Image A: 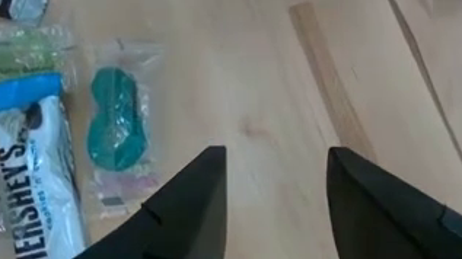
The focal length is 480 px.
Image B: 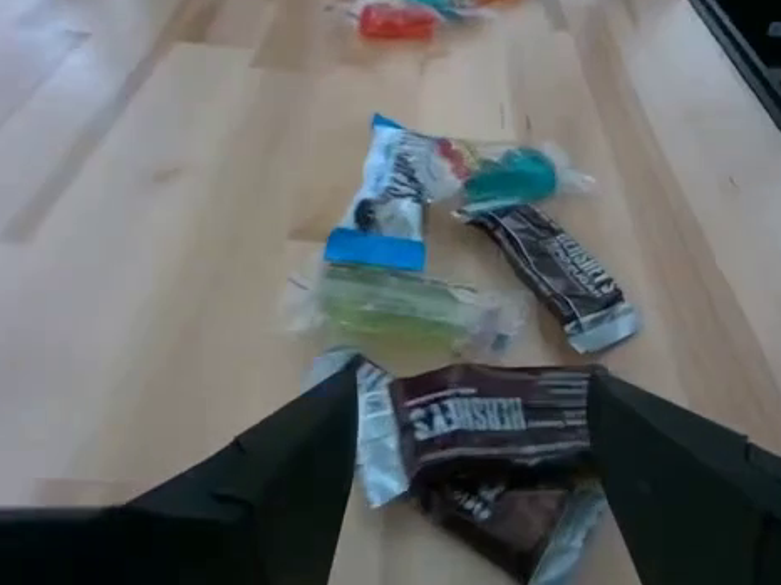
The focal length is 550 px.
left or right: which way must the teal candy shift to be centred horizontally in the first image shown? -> Right
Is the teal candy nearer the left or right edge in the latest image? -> Right
